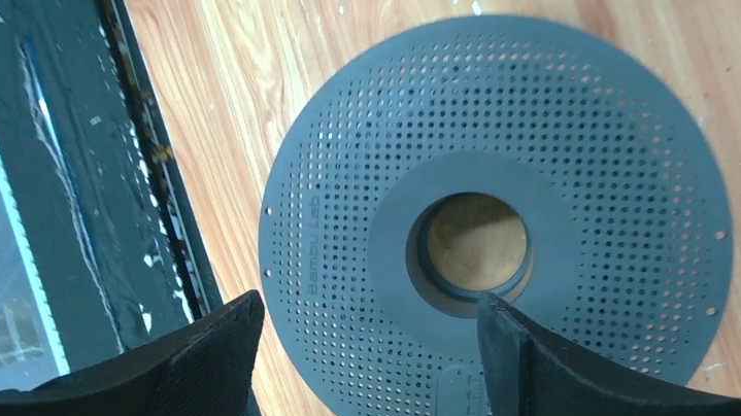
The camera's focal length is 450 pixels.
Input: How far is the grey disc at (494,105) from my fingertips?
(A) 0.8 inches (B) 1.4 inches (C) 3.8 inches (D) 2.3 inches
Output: (C) 3.8 inches
